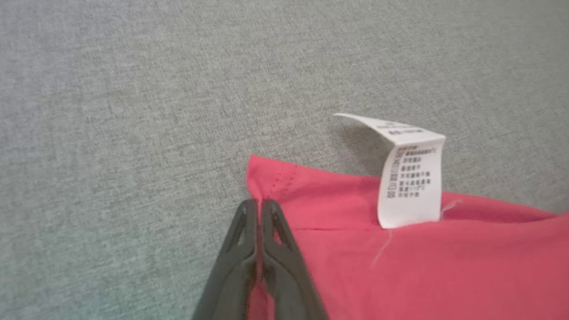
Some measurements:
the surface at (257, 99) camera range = 129 millimeters.
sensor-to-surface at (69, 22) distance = 121 millimeters.
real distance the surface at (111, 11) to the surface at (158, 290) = 128 millimeters.
